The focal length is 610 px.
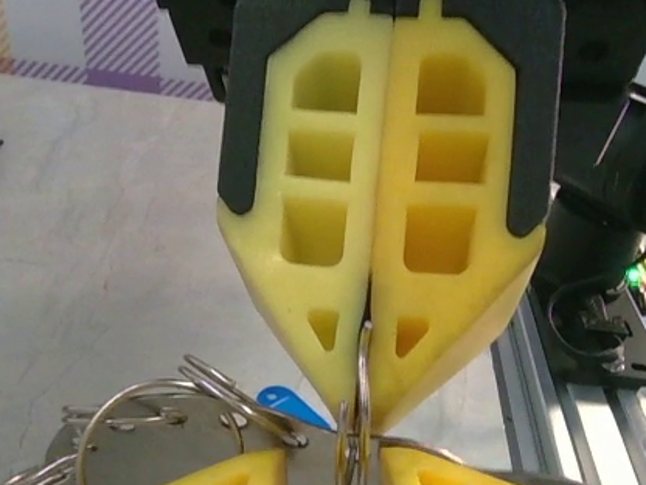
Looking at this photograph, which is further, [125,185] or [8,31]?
[8,31]

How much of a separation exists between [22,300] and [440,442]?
258 mm

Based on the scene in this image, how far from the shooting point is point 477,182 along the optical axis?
0.095m

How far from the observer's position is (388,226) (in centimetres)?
9.0

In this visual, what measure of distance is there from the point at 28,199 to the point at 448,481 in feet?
1.472

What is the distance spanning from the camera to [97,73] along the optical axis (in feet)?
2.358

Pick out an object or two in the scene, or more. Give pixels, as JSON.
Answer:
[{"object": "blue-headed key", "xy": [284, 406]}]

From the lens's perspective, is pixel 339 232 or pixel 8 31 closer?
pixel 339 232

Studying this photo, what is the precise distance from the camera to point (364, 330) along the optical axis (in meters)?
0.089

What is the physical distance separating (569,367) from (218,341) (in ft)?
0.682

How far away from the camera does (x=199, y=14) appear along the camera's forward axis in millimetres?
127

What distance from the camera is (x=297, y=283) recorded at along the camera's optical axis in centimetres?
9.1

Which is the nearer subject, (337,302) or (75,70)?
(337,302)

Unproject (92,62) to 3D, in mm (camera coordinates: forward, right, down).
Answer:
(712, -268, -209)

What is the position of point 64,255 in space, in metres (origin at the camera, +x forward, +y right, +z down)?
(0.407, -0.173, 0.009)

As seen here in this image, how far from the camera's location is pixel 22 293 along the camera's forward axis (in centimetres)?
37.3

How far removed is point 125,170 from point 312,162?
0.442 meters

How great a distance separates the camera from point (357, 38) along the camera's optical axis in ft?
0.312
